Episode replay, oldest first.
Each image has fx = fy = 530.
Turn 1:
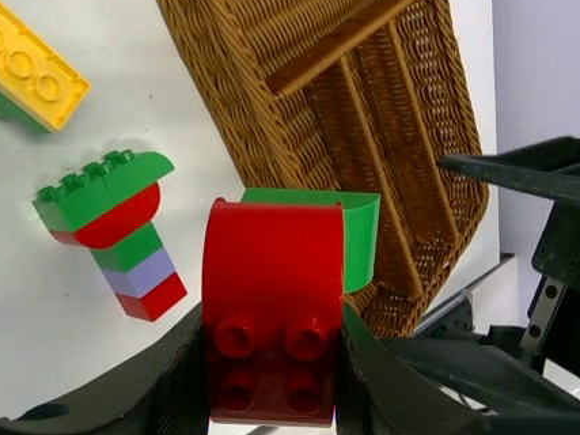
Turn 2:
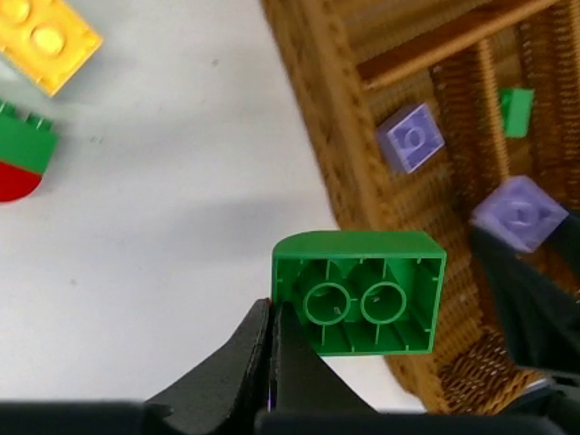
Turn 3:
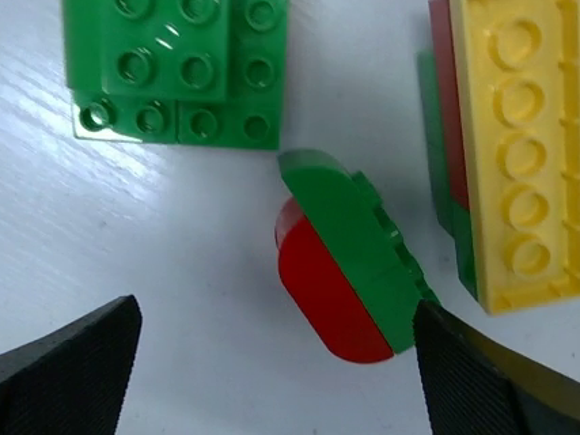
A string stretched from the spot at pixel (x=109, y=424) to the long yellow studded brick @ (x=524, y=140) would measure 5.3 inches.
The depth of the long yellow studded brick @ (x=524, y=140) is 6.0 inches.
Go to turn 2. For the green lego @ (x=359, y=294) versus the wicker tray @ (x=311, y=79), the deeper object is the wicker tray.
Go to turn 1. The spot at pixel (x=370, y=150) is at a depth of 18.0 inches.
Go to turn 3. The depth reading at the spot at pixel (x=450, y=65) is 6.1 inches.
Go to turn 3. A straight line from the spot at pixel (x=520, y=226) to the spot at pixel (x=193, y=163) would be 4.5 inches long.
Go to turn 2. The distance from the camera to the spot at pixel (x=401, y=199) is 14.7 inches.
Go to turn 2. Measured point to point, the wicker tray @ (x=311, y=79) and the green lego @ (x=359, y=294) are 7.0 inches apart.
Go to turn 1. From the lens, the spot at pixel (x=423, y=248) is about 23.4 inches away.
